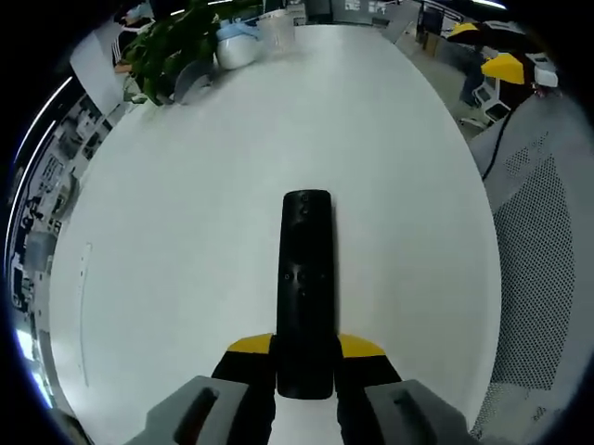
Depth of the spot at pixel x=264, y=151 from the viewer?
about 19 centimeters
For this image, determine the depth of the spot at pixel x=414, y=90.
about 23 centimeters
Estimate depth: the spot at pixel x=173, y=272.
about 15 centimeters
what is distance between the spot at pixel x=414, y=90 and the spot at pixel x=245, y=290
about 39 centimeters
